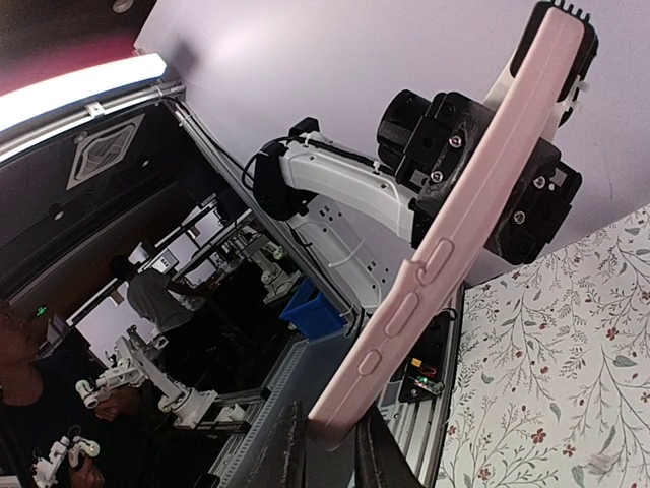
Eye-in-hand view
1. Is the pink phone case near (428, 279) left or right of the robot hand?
right
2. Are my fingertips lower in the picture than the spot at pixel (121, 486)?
no
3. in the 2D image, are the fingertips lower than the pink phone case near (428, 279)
yes
